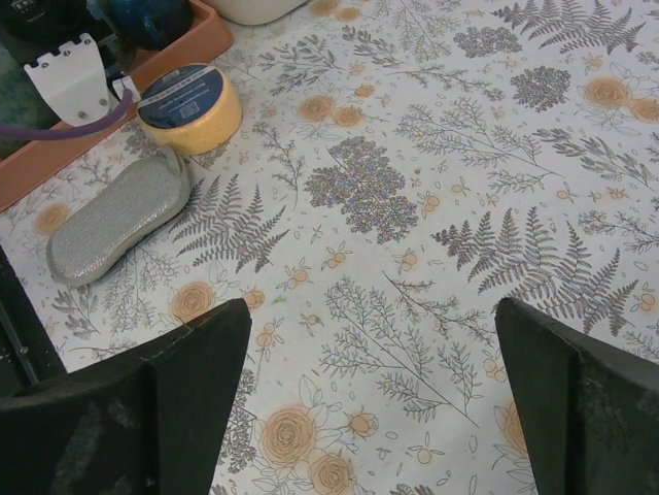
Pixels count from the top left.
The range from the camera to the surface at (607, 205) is 341 millimetres.
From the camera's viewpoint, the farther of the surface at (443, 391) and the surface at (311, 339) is the surface at (311, 339).
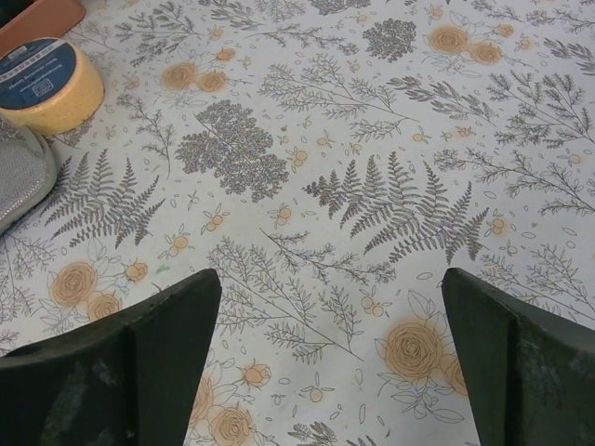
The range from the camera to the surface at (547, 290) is 285 millimetres.
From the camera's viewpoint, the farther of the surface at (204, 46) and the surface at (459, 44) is the surface at (204, 46).
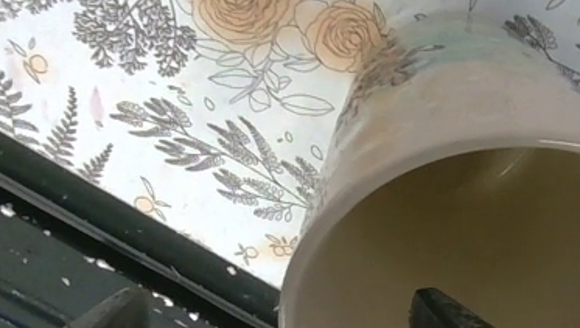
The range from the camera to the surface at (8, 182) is 306 millimetres.
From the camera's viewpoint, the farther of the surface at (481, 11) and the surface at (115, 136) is the surface at (115, 136).
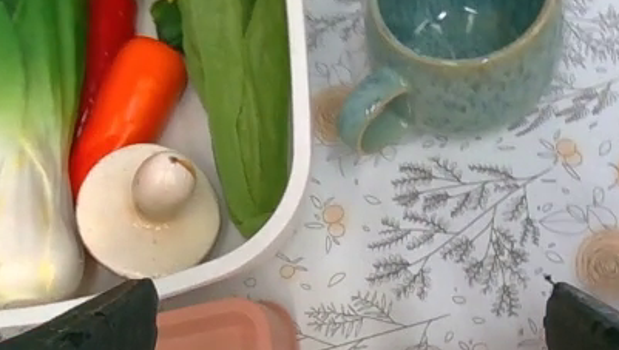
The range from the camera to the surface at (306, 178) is 313 millimetres.
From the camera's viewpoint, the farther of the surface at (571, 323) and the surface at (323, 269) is the surface at (323, 269).
